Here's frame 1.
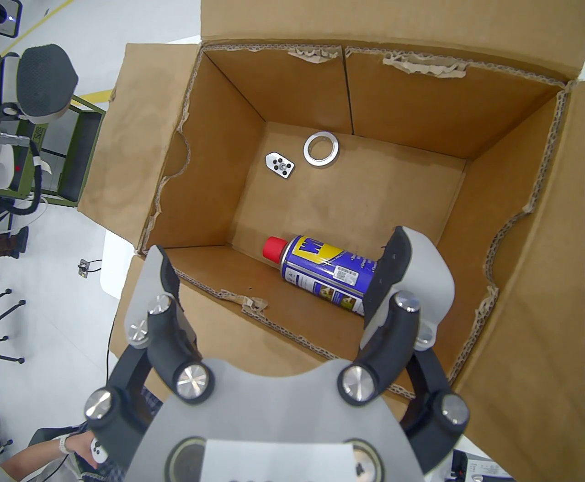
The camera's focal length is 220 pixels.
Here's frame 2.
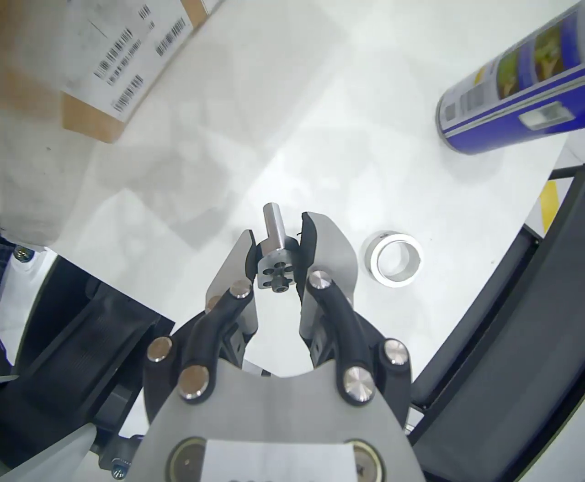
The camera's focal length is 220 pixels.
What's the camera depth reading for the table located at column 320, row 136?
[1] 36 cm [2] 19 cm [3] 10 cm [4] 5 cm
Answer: 2
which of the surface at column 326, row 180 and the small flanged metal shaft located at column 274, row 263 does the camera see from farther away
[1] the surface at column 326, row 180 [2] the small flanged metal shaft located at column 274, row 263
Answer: 1
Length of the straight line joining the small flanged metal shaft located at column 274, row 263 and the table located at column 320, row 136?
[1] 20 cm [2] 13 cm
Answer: 2
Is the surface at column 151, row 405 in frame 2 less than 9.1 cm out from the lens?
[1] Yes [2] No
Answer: 1
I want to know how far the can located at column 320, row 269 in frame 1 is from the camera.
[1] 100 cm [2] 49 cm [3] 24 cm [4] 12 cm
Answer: 3
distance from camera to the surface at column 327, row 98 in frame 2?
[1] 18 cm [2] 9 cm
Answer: 1
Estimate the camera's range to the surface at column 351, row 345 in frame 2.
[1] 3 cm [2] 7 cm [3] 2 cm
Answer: 2
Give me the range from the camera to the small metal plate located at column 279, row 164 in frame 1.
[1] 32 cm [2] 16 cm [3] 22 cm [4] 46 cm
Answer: 1
